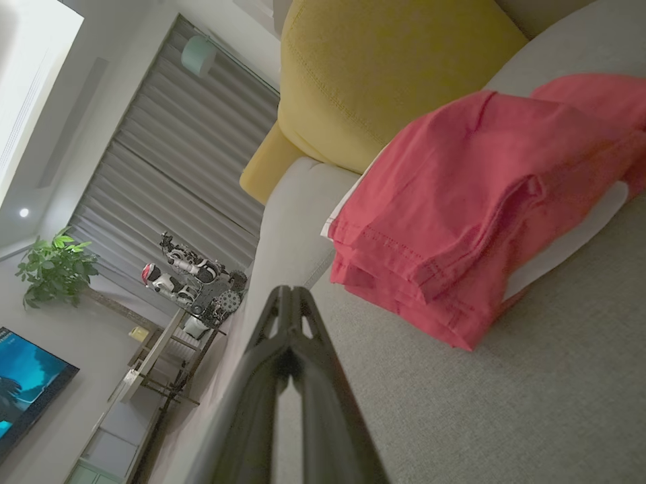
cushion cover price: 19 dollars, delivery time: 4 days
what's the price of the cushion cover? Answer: 19 dollars
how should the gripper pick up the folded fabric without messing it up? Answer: grip several layers together and lift slowly so it doesn't come unfolded.
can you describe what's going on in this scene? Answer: the camera is tilted and looks along a light grey sofa, with a folded piece of cloth and a cushion on it. a dark gripper reaches in from the bottom. behind it there are curtains, a leafy plant, a lit screen and some mechanical-looking items on a stand.
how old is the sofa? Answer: i can't tell the sofa's age from a photo.
What's farther from the viewpoint: the point at 518,168 or the point at 149,136? Tell me briefly. Answer: I'd go with the point at 149,136.
Estimate the distance from the camera to the plant at 54,272. Answer in metres. Tell me briefly. Answer: 2.90 metres, roughly.
